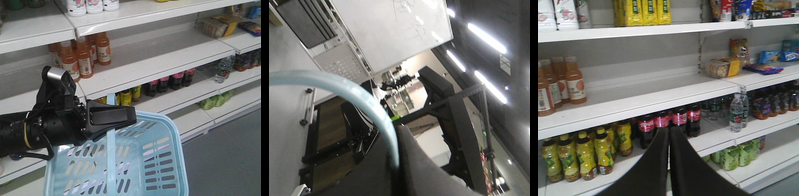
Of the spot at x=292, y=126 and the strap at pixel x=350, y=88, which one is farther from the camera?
spot at x=292, y=126

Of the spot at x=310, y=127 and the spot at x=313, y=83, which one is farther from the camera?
spot at x=310, y=127

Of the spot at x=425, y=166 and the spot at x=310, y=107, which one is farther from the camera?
spot at x=310, y=107

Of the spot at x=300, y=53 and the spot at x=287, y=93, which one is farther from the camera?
spot at x=300, y=53

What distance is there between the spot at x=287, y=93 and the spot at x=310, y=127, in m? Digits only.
0.40

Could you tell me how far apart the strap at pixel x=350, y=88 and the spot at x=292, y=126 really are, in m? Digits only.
1.91

